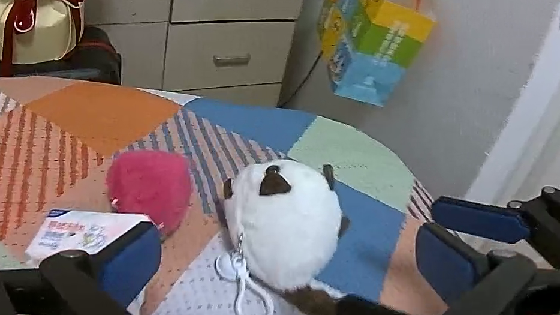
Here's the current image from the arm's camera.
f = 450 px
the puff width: 61 millimetres.
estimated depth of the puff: 280 millimetres.
